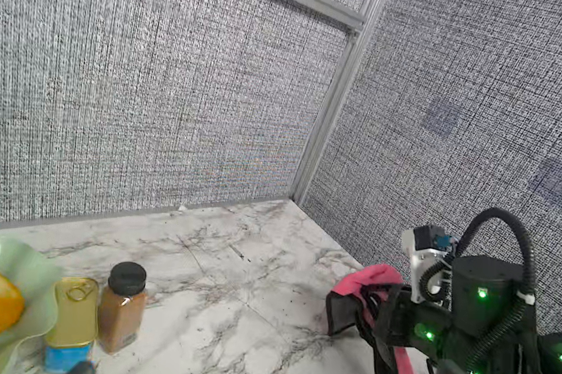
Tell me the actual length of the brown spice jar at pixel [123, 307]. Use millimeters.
112 mm
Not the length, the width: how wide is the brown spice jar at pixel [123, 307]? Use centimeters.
5.2 cm
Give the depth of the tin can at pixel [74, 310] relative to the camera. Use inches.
16.6 in
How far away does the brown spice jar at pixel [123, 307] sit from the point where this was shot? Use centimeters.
41.4 cm
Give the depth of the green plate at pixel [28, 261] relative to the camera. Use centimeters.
45.5 cm
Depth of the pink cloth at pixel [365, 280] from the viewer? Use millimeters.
488 mm
